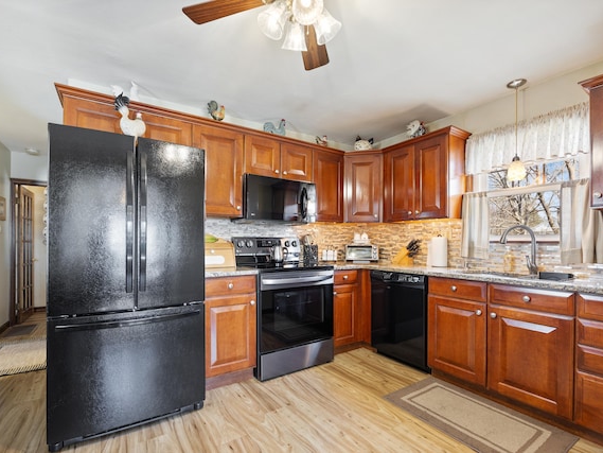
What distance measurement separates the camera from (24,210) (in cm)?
460

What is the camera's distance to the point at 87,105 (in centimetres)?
224

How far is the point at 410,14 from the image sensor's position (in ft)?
5.89

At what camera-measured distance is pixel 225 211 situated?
281 cm

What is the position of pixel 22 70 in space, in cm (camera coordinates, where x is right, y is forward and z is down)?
(-217, 228, -121)

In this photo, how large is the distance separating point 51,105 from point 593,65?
15.4 feet

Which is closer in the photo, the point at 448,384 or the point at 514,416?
the point at 514,416

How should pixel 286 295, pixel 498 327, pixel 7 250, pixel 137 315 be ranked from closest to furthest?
pixel 137 315
pixel 498 327
pixel 286 295
pixel 7 250

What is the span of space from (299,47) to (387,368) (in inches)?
106

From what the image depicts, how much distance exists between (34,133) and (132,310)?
126 inches

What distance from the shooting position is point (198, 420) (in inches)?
77.9

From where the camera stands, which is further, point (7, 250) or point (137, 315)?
point (7, 250)

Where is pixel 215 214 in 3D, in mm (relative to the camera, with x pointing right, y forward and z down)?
(-813, 2817, -110)

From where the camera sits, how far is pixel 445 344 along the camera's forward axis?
2565mm

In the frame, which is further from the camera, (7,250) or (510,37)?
(7,250)

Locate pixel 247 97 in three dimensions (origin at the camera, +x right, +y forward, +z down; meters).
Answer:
(-0.51, 2.80, -1.20)

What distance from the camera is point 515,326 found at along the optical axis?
7.06ft

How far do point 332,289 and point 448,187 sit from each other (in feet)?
4.94

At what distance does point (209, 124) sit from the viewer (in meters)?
2.75

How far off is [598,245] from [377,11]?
2241 mm

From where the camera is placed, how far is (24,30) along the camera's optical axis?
6.05 feet

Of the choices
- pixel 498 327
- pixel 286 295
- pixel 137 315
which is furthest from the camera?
pixel 286 295

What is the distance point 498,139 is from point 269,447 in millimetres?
3100
